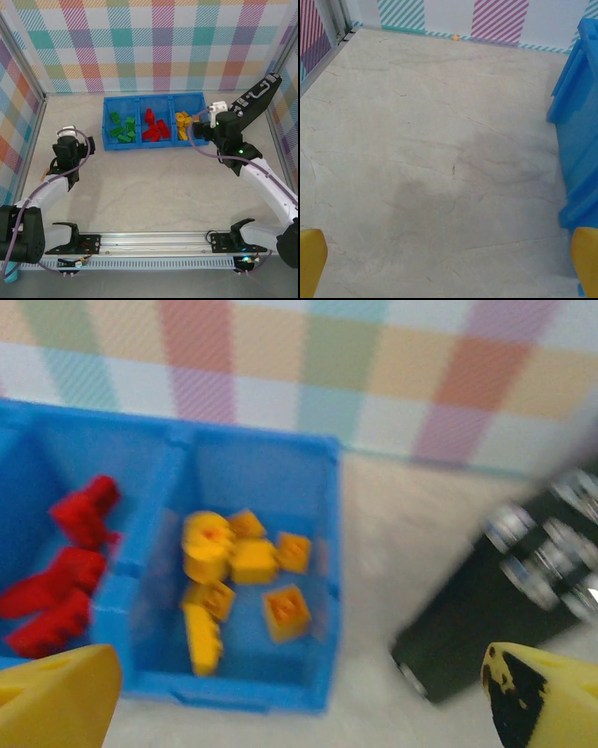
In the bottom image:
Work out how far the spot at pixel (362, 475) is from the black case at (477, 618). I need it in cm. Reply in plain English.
In the real scene, the spot at pixel (362, 475) and the black case at (477, 618) are separated by 30.9 cm, point to point.
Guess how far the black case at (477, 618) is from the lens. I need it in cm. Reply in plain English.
The black case at (477, 618) has a depth from the camera of 21.5 cm.
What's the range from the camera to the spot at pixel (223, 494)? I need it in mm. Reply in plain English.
The spot at pixel (223, 494) lies at roughly 421 mm from the camera.
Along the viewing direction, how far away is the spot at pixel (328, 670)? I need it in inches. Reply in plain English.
The spot at pixel (328, 670) appears at a camera distance of 9.9 in.
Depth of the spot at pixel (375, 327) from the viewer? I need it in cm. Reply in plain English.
The z-distance from the camera to the spot at pixel (375, 327) is 41.8 cm.
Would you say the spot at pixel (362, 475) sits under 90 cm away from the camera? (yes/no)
yes
